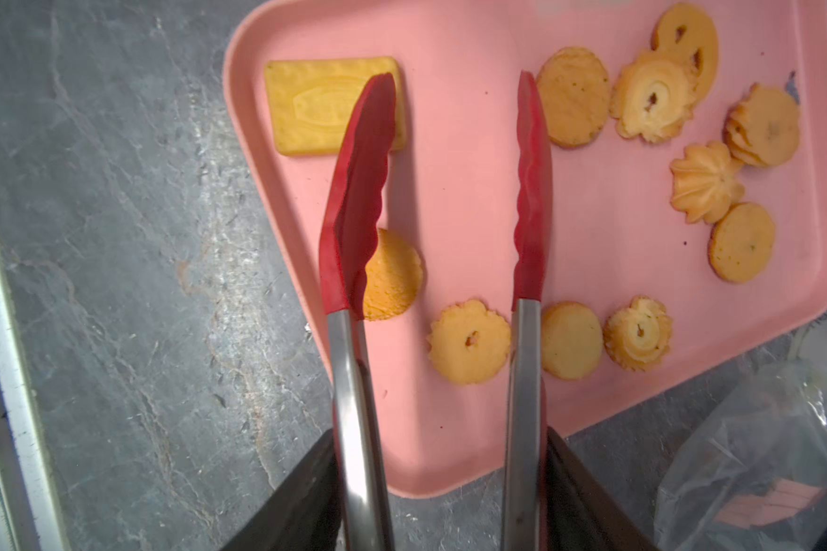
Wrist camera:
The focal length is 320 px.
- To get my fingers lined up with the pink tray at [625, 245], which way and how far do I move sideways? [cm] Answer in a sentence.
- For the fingers to line up with the pink tray at [625, 245], the hand should shift 10.1 centimetres to the right.
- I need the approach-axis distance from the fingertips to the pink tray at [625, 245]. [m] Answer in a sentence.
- In the pointing direction, the distance still to close between the jaws and the pink tray at [625, 245] is 0.102 metres.
